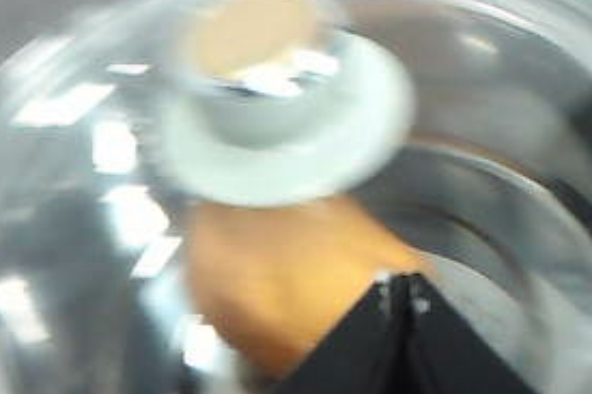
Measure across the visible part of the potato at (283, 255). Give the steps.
True size ≈ 5.6 cm
Opposite edges: (205, 317), (354, 200)
Size in the image = √((354 − 205)² + (317 − 200)²) = 189 px
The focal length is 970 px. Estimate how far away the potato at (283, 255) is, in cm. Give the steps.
Depth = focal length × true size ÷ size in the image = 970 × 5.6 ÷ 189 = 28.7 cm
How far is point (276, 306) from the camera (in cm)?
26.9
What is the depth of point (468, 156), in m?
0.39
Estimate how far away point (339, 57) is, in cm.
25.7
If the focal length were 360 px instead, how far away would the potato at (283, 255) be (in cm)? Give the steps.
Depth = focal length × true size ÷ size in the image = 360 × 5.6 ÷ 189 = 10.7 cm
